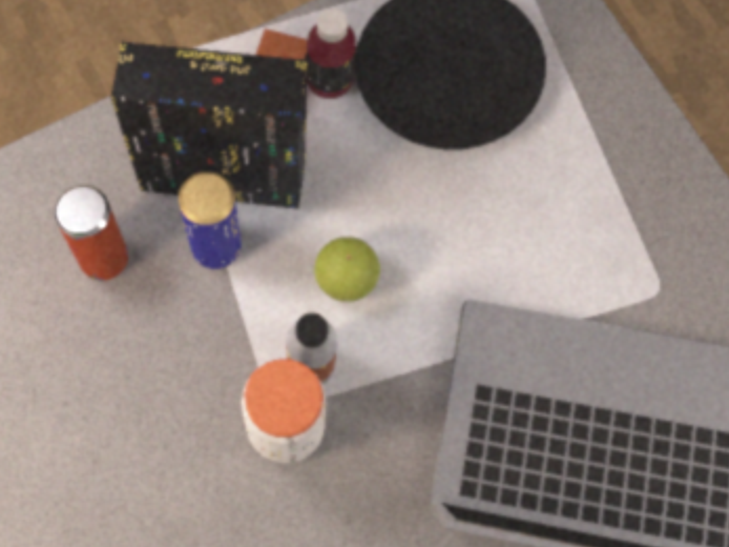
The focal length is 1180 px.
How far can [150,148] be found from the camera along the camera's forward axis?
113.3 cm

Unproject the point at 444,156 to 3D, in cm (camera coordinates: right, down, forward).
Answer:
(8.2, -12.3, 126.9)

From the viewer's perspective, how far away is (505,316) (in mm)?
1201

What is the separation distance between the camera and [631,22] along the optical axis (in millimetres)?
2165

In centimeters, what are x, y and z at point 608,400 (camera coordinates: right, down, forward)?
(23.2, 12.3, 117.8)

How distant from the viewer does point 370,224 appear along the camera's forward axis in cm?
124.0

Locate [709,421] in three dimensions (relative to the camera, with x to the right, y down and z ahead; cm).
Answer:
(32.5, 14.2, 117.6)

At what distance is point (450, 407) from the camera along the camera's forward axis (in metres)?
1.167

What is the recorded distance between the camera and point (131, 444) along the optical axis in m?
1.150

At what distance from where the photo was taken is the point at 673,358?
1195mm

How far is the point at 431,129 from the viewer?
4.156ft

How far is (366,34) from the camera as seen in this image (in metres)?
1.292
